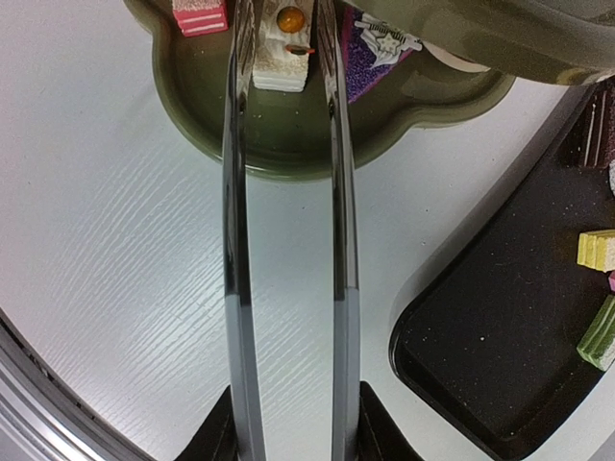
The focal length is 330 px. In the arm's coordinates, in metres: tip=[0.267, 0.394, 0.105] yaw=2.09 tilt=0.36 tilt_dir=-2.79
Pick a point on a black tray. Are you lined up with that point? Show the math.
Black tray: at (483, 345)
Going straight down, the gripper lands at: (287, 298)
Error right in the picture ≈ 0.148 m
Error up in the picture ≈ -0.050 m
Picture right, in the arm's axes = (cos(yaw), sin(yaw)) = (cos(2.09), sin(2.09)) = (-0.496, 0.868)
Picture up, in the arm's axes = (-sin(yaw), cos(yaw)) = (-0.868, -0.496)
Move = error right · picture right + error up · picture up = 0.148 · (-0.496, 0.868) + (-0.050) · (-0.868, -0.496) = (-0.030, 0.153) m
New position = tip + move = (0.267, 0.394) + (-0.030, 0.153) = (0.237, 0.547) m
Length of the move = √((-0.030)² + 0.153²) = 0.156 m
Lined up (within 0.02 m)? 0.156 ≥ 0.02, so no
